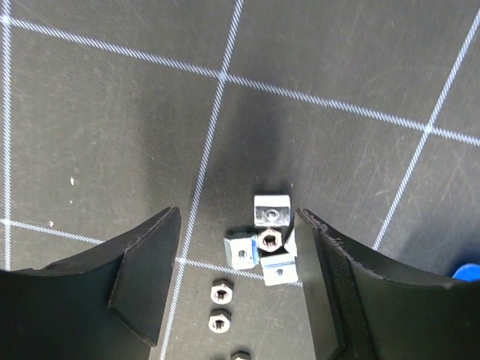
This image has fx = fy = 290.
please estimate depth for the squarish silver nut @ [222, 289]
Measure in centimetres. Approximately 17.5 cm.
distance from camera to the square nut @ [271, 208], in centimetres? Approximately 16.2 cm.
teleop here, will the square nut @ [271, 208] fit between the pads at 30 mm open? Yes.
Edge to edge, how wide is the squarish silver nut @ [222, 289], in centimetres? Approximately 1.3 cm.
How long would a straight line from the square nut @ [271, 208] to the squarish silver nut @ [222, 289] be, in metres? Approximately 0.059 m.
